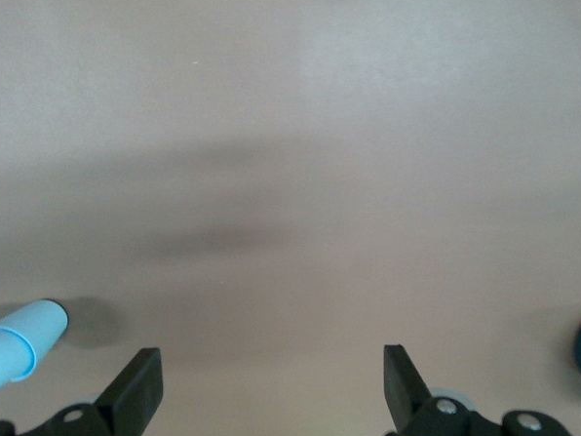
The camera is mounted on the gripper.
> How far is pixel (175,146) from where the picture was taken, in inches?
18.3 in.
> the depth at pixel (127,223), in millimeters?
499 mm.
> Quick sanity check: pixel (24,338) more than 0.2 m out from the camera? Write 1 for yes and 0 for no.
1
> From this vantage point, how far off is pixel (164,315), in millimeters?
537 mm.
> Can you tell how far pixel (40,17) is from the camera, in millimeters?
426 mm.
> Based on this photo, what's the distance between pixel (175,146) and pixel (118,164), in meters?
0.078 m.
